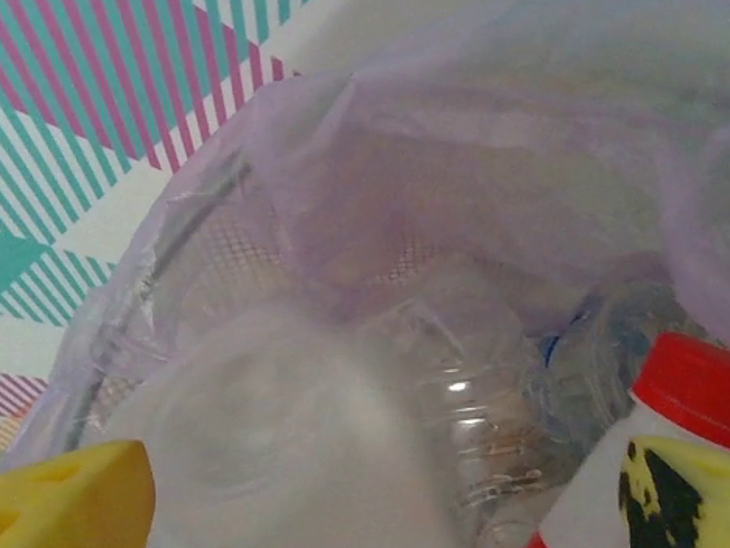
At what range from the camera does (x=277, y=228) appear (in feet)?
0.60

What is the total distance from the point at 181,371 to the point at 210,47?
0.412ft

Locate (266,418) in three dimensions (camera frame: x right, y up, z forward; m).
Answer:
(-0.032, -0.047, 0.203)

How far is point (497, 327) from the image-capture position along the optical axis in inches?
8.50

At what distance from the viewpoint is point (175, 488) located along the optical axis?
20.2cm

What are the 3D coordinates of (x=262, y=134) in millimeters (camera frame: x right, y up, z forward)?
(-27, 37, 161)

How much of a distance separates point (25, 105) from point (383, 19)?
0.488 feet

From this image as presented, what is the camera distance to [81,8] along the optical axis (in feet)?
0.69

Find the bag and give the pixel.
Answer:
(582, 98)

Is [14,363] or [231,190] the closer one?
[231,190]

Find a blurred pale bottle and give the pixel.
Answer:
(288,472)

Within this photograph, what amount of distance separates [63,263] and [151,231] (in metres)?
0.19

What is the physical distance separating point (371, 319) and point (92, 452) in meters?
0.13

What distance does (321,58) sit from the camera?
0.25 metres

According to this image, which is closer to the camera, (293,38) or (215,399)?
(215,399)

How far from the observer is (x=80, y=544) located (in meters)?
0.08

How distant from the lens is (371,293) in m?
0.21

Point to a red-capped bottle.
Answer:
[708,394]

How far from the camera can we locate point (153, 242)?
18.9cm

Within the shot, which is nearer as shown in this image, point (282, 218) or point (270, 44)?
point (282, 218)
